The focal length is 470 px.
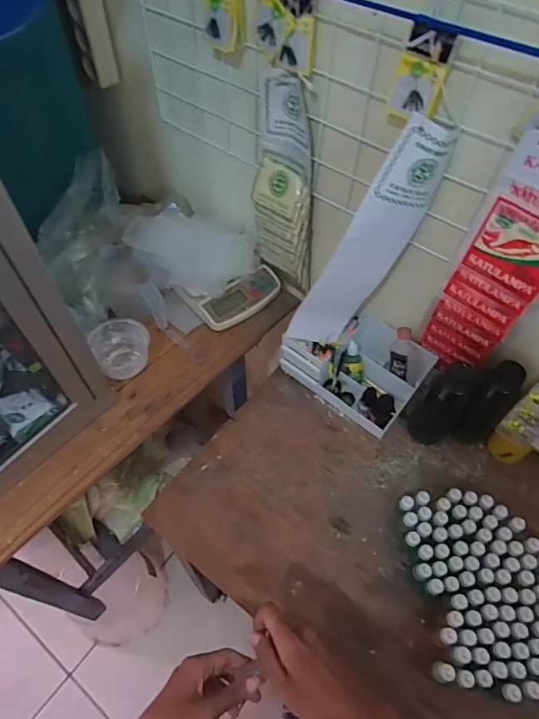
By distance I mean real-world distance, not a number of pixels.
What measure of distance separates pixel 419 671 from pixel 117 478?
0.742 meters

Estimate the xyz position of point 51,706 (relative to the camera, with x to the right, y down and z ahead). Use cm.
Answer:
(-55.1, 87.6, 118.6)

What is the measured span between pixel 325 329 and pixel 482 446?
0.336 m

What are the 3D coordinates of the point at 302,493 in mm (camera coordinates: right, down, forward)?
(54, 219, 767)

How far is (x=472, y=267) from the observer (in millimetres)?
613

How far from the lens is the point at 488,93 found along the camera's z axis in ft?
1.632

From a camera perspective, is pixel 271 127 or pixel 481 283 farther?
pixel 271 127

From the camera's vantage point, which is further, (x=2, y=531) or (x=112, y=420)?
(x=112, y=420)

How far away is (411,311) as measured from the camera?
79.1cm

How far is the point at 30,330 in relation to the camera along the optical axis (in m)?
0.553

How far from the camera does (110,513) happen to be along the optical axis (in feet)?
3.568

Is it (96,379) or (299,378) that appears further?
(299,378)

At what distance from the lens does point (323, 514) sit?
0.749 m

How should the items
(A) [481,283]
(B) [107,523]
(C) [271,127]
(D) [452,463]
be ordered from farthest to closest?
(B) [107,523]
(D) [452,463]
(C) [271,127]
(A) [481,283]

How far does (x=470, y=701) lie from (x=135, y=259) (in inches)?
32.46

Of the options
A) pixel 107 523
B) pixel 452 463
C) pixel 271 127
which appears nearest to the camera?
pixel 271 127

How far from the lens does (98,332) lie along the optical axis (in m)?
0.781

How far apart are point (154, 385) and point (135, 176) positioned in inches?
19.84

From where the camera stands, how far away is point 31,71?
65.5 centimetres

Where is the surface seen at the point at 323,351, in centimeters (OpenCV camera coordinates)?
(9.3, -1.4, 81.6)

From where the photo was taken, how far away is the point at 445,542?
686 millimetres

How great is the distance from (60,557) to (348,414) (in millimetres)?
809

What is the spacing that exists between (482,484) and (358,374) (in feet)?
0.901
